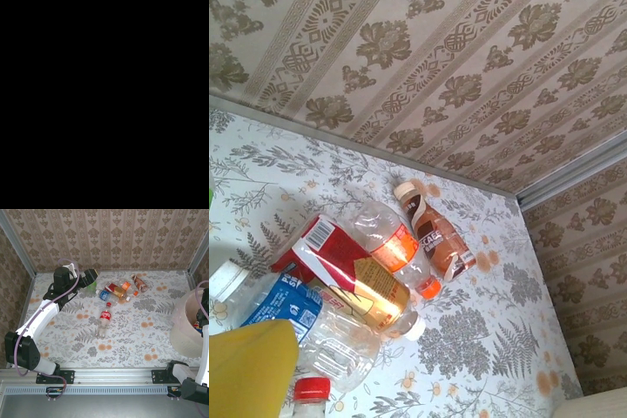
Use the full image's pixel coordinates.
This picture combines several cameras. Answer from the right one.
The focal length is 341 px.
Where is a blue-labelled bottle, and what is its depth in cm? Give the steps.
Location: (286, 305)
Edge pixels: (215, 272), (371, 366)
Apparent size = sqrt((371 - 215)**2 + (366 - 272)**2) = 182 px
Actual size ~ 15.7 cm
Depth = focal length * actual size / apparent size = 341 * 15.7 / 182 = 29.4 cm
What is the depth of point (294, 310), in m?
0.289
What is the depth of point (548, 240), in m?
0.867
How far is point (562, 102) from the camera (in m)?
0.601
